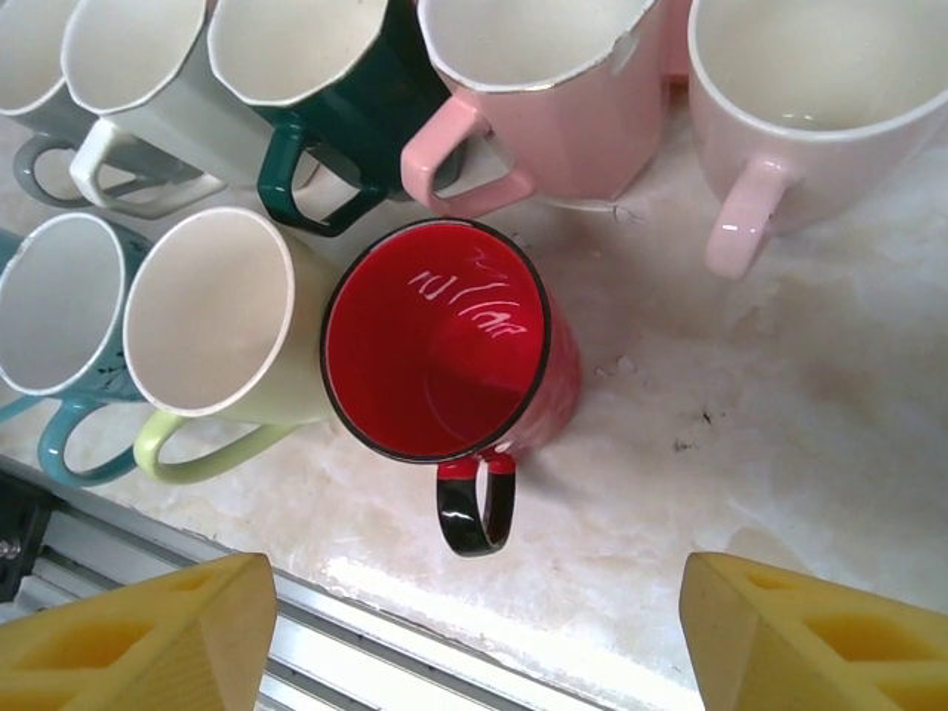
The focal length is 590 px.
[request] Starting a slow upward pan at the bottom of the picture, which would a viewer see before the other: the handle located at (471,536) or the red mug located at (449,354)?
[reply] The handle.
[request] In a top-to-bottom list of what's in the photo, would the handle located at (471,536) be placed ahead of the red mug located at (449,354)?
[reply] No.
